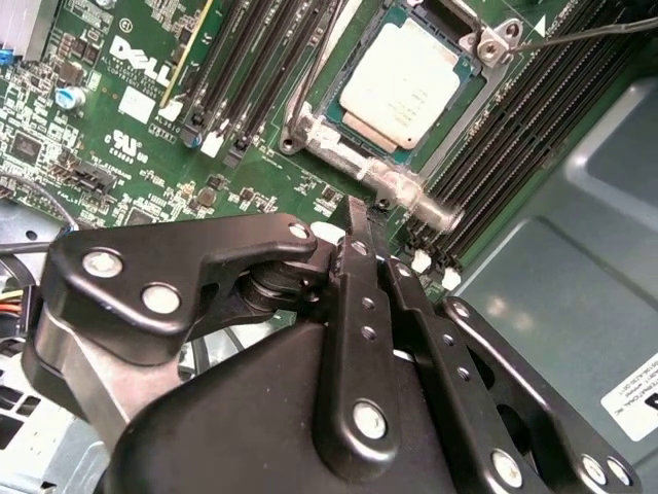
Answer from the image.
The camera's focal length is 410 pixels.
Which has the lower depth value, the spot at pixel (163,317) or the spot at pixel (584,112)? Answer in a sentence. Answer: Of the spot at pixel (163,317) and the spot at pixel (584,112), nearest the camera position is the spot at pixel (163,317).
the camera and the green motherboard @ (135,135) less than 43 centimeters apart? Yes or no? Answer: yes
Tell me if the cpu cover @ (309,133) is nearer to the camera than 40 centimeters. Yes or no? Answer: yes
